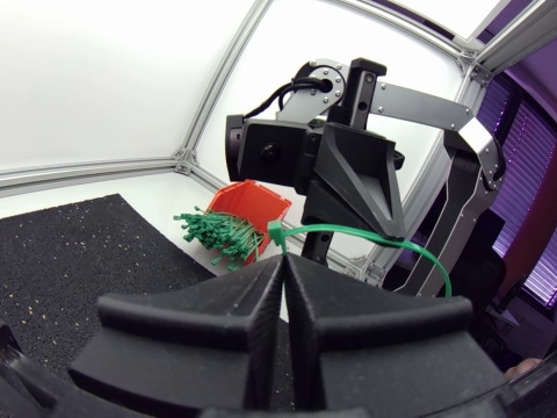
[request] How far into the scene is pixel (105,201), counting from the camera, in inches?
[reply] 18.7 inches.
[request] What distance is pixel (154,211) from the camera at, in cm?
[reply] 57.4 centimeters.
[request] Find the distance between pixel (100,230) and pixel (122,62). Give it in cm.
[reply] 38.2 centimeters.
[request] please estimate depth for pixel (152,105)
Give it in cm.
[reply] 63.3 centimeters.
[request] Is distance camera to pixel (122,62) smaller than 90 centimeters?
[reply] Yes.
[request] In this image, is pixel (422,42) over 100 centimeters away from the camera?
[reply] No.
